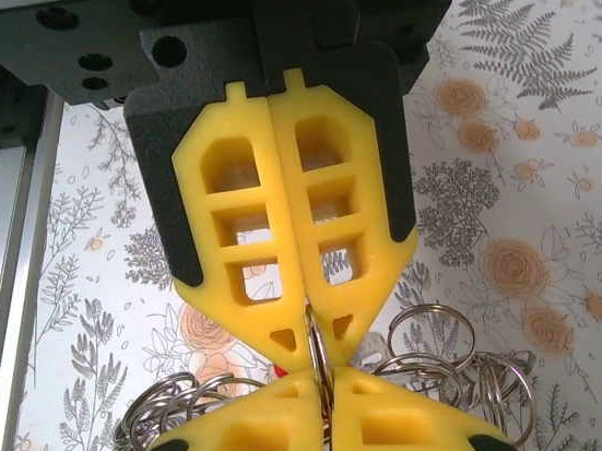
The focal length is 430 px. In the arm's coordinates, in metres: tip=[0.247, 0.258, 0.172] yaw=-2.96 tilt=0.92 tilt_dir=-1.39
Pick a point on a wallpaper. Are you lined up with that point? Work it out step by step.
Wallpaper: at (538, 104)
Where the gripper would land if lowered straight down: (325, 426)
Gap right in the image ≈ 0.173 m
Gap up in the image ≈ 0.228 m
Image right, in the arm's axes = (cos(yaw), sin(yaw)) = (cos(-2.96), sin(-2.96)) = (-0.984, -0.181)
Image up, in the arm's axes = (-sin(yaw), cos(yaw)) = (0.181, -0.984)
Move = gap right · image right + gap up · image up = 0.173 · (-0.984, -0.181) + 0.228 · (0.181, -0.984) = (-0.129, -0.256) m
New position = tip + move = (0.247, 0.258) + (-0.129, -0.256) = (0.118, 0.002) m
Distance to move = √((-0.129)² + (-0.256)²) = 0.287 m
Lined up (within 0.02 m)? 0.287 ≥ 0.02, so no
